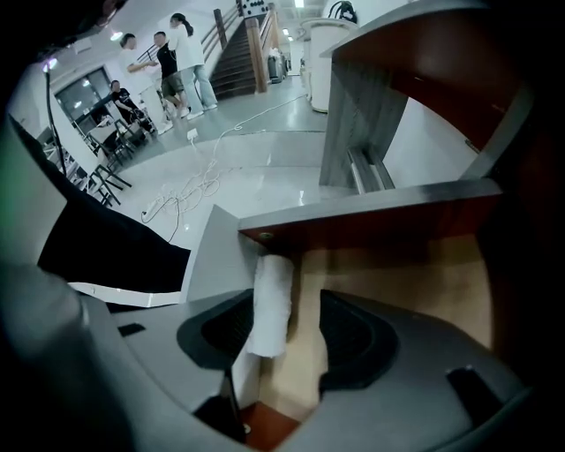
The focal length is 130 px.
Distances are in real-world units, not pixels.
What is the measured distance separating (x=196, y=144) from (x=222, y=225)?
120.2cm

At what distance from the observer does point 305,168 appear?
1.01 metres

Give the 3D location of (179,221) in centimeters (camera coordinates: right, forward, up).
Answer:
(-82.3, 87.0, 3.8)

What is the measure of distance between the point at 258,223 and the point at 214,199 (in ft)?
3.23

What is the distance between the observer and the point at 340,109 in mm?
461

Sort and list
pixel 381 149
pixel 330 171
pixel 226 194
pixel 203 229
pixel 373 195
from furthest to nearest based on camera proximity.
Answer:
pixel 226 194, pixel 330 171, pixel 381 149, pixel 203 229, pixel 373 195

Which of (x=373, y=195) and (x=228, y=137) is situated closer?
(x=373, y=195)

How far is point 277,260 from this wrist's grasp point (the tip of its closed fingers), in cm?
2.4

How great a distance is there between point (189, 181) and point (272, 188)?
0.83 meters

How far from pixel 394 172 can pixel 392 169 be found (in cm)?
2.8

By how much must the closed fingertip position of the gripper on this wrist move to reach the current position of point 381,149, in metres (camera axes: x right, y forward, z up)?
(0.532, 0.474, 0.473)

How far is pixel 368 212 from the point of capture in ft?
0.22

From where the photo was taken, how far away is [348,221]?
8.4 centimetres

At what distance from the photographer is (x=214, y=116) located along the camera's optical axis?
3.845ft

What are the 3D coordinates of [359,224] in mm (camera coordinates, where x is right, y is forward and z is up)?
(53, 89, 1)

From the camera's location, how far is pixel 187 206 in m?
0.92

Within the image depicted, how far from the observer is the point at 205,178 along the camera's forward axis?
1.04 metres

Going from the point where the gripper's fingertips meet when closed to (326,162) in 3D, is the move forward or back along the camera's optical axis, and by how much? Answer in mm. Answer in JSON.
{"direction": "forward", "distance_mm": 630}

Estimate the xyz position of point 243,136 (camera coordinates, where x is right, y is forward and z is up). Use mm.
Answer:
(-305, 818, 637)

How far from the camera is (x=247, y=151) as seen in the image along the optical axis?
928mm

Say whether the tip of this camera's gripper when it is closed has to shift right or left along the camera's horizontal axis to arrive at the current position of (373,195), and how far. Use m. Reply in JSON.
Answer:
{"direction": "right", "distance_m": 0.058}

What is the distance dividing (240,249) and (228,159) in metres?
1.14

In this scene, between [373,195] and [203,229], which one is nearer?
[373,195]

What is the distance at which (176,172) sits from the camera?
3.593 feet

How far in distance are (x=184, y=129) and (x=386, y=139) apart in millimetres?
1976

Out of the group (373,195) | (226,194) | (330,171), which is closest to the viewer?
(373,195)

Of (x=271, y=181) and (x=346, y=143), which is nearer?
(x=346, y=143)
